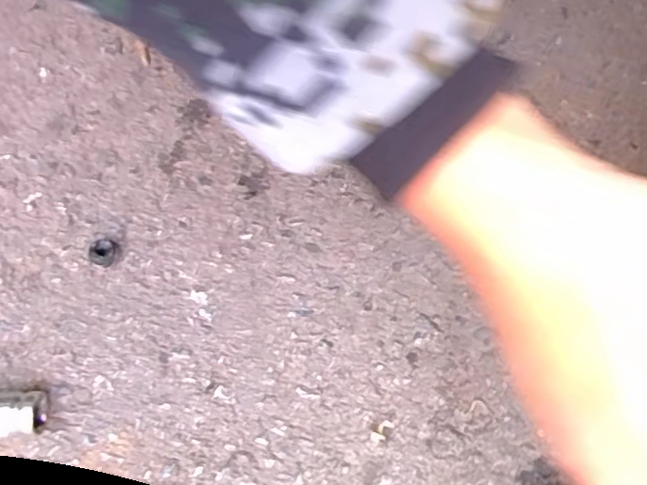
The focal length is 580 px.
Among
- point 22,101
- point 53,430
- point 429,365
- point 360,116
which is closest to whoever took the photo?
point 360,116

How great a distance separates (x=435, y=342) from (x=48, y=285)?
21.4cm

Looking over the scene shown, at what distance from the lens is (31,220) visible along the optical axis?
1.053 ft

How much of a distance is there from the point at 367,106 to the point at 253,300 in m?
0.19

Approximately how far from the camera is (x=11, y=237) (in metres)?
0.32

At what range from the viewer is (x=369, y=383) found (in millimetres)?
307

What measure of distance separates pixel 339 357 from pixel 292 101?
0.19 m

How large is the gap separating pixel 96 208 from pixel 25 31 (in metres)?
0.14

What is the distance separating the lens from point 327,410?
300 mm

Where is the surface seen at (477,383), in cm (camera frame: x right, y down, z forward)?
(8.2, 7.5, 31.4)

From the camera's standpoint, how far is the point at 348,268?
330mm

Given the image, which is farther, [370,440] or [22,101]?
[22,101]

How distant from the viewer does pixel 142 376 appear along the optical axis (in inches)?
11.62

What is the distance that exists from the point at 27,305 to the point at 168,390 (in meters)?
0.09

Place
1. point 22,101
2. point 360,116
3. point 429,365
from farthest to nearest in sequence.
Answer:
point 22,101, point 429,365, point 360,116

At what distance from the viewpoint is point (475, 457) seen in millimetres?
299

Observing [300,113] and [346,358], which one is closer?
[300,113]

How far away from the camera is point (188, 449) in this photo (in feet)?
0.94

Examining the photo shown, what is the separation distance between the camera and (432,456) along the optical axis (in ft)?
0.97

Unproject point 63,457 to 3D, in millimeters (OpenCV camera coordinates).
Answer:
(-127, 105, 276)

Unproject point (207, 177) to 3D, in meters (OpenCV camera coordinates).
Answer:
(-0.070, -0.039, 0.344)

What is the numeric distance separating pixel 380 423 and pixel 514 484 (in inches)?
2.83

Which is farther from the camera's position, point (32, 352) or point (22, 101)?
point (22, 101)
